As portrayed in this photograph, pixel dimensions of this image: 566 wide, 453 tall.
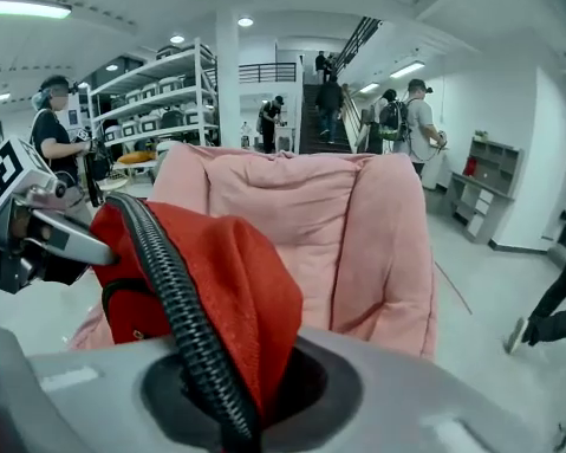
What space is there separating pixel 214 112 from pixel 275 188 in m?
2.418

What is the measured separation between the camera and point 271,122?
382.4 cm

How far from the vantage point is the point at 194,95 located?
67.84 inches

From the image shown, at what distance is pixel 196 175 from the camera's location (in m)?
0.433

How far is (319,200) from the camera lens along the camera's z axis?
405 millimetres

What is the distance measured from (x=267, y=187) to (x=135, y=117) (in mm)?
3179

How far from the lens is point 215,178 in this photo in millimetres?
428

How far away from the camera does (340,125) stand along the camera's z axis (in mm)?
4309

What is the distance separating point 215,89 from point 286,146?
2390 millimetres

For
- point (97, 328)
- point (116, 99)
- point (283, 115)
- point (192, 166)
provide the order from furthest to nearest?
point (283, 115) → point (116, 99) → point (192, 166) → point (97, 328)

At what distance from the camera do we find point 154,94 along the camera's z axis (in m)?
1.659

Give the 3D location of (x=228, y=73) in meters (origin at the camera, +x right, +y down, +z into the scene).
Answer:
(-0.641, -2.036, 1.889)

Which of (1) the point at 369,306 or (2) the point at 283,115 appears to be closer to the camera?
(1) the point at 369,306

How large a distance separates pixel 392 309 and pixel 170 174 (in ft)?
1.875

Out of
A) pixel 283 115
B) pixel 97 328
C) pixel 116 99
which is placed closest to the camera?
pixel 97 328

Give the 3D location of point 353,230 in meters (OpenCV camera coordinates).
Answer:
(0.156, 0.007, 0.389)

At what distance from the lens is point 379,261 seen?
31.8 cm

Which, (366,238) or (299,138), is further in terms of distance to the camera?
(299,138)

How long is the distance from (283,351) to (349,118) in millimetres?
5684

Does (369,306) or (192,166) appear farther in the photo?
(192,166)

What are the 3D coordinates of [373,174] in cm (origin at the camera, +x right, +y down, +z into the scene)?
(20.6, -11.6, 38.4)

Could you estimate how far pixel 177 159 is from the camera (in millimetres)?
420

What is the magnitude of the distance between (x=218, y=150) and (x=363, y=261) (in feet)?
1.481
